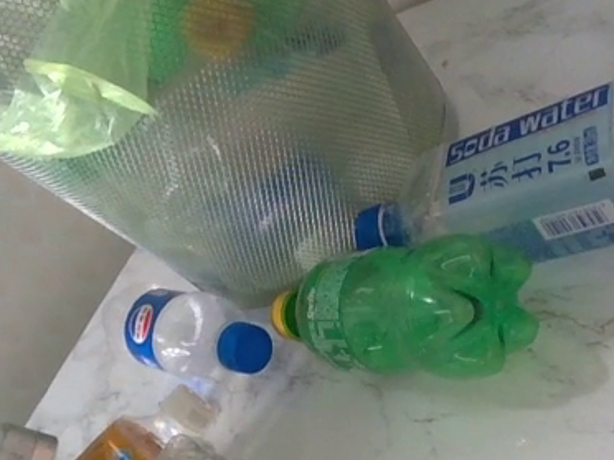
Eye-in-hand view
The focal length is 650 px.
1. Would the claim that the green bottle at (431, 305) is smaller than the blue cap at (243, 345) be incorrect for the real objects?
yes
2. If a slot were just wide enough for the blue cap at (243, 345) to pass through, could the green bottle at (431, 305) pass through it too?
no
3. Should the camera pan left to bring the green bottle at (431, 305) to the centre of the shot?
no
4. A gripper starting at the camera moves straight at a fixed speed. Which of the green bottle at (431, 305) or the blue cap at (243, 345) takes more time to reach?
the blue cap
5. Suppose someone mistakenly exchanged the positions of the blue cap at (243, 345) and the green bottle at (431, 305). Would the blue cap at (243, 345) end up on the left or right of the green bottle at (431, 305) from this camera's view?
right
